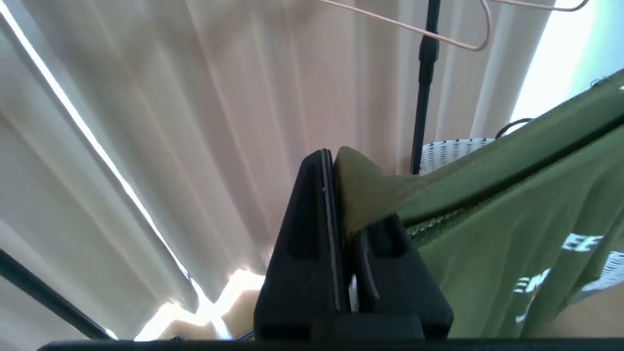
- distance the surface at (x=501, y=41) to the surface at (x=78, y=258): 137.9 centimetres
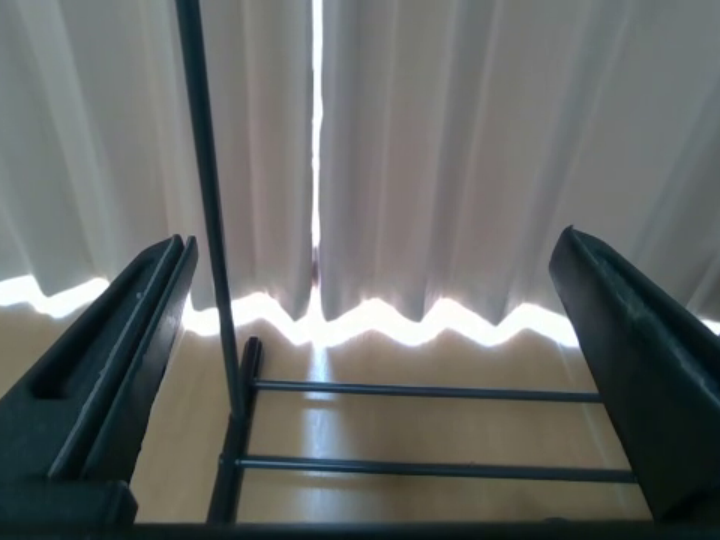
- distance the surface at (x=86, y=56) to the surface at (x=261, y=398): 66.5 centimetres
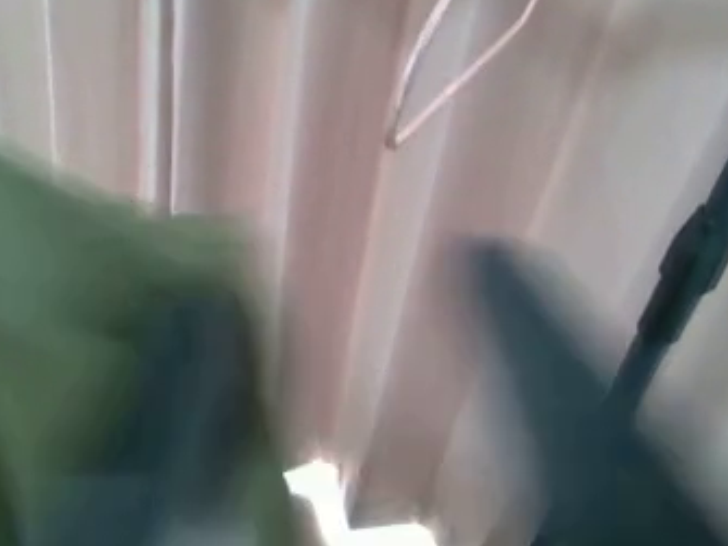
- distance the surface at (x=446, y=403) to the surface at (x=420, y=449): 10.8 centimetres
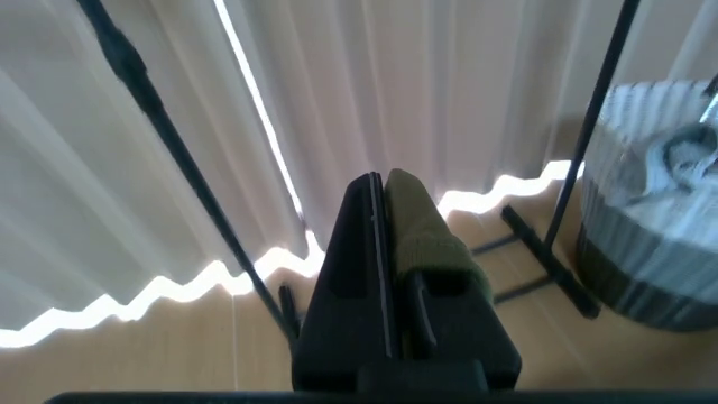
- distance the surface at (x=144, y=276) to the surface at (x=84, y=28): 71.3 centimetres
